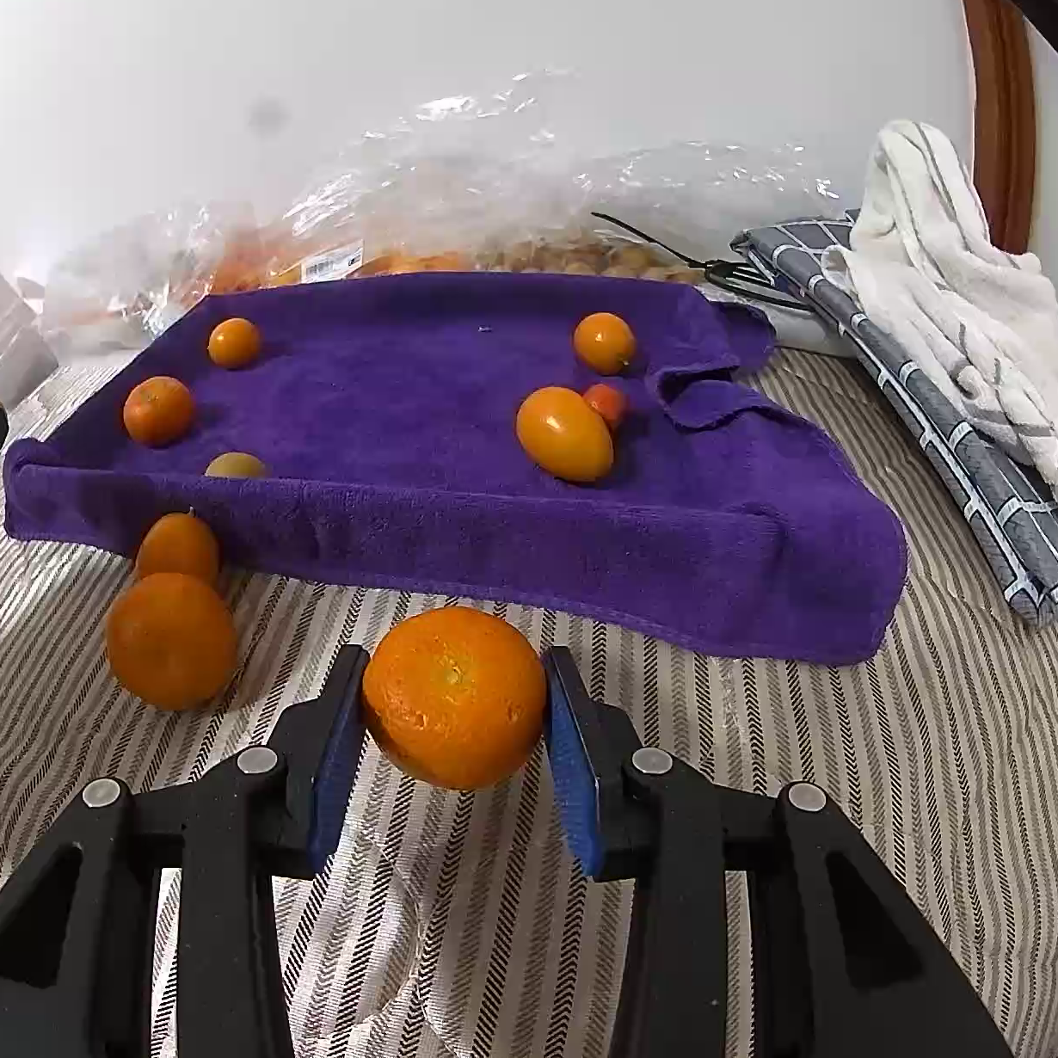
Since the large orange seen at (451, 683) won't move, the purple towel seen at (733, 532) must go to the left in the image to meet it.
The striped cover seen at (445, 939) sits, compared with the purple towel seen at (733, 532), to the left in the photo.
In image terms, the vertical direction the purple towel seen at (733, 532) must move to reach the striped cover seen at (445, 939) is down.
